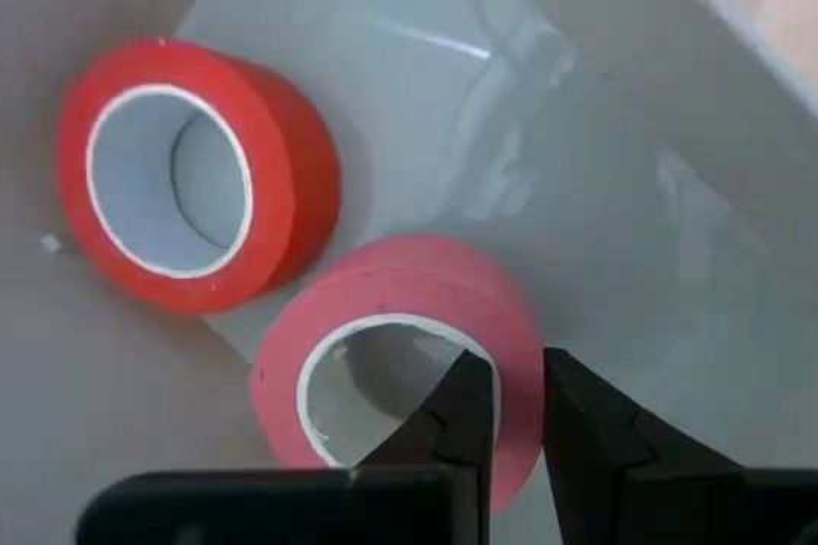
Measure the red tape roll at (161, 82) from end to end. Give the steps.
Actual span ≈ 6.2 cm
Edge pixels: (155, 304), (232, 58)
Apparent span = √((232 - 155)² + (304 - 58)²) = 258 px
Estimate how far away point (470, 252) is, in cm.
11.6
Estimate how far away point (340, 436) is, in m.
0.115
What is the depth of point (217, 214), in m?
0.138
